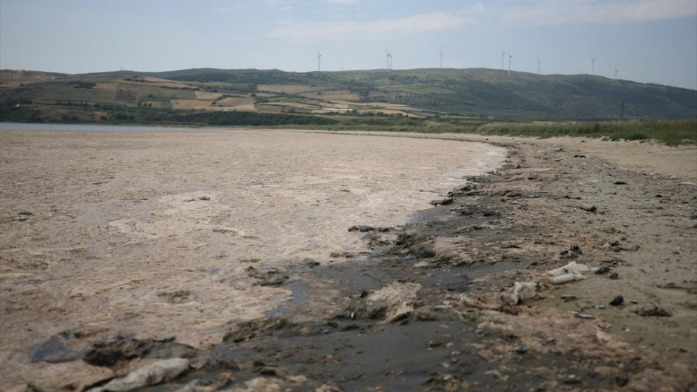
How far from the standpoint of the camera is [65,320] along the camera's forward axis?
4.76 m

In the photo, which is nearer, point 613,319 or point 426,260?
point 613,319

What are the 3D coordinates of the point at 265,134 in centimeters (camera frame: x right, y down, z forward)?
(-817, -614, 5325)

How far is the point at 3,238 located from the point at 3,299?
8.80ft

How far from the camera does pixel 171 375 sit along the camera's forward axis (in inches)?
138

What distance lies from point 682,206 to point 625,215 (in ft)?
4.28

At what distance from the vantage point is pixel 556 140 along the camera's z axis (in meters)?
35.0

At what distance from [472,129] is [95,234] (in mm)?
49829

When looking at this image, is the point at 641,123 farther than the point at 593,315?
Yes

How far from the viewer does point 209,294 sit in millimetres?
5535

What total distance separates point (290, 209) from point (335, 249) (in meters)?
3.14

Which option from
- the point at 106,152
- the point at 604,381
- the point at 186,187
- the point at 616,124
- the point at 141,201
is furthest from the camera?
the point at 616,124

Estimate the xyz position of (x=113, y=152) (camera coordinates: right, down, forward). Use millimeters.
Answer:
(-10051, -1846, 23000)

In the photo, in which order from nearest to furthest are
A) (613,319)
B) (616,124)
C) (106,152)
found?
1. (613,319)
2. (106,152)
3. (616,124)

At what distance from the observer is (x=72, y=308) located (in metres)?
5.05

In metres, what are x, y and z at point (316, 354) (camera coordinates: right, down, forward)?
(-0.24, 1.16, 3.94)

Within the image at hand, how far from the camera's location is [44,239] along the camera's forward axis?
7488mm

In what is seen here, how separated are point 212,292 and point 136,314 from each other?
33.8 inches

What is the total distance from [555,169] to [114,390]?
15019mm

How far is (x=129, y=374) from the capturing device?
11.4 ft

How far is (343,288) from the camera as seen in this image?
5.77 m

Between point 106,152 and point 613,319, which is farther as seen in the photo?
point 106,152

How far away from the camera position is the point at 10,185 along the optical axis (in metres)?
12.4
